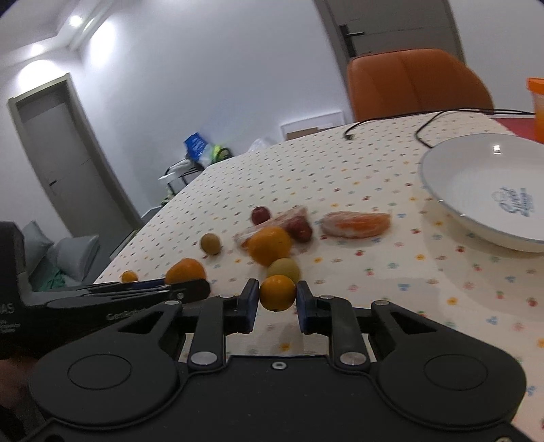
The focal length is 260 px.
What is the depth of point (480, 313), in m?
0.120
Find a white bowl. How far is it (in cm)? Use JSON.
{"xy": [488, 178], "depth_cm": 20.9}
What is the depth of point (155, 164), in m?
2.228
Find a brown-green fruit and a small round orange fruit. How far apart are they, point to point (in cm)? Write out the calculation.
Brown-green fruit: at (210, 243), depth ≈ 28.1 cm
Small round orange fruit: at (269, 244), depth ≈ 22.1 cm
Difference across the image ≈ 6.9 cm
Depth difference = 28.1 - 22.1 = 6.0 cm
Total distance = √(difference across the image² + depth difference²) = √(6.9² + 6.0²) = 9.1 cm
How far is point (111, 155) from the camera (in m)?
2.252
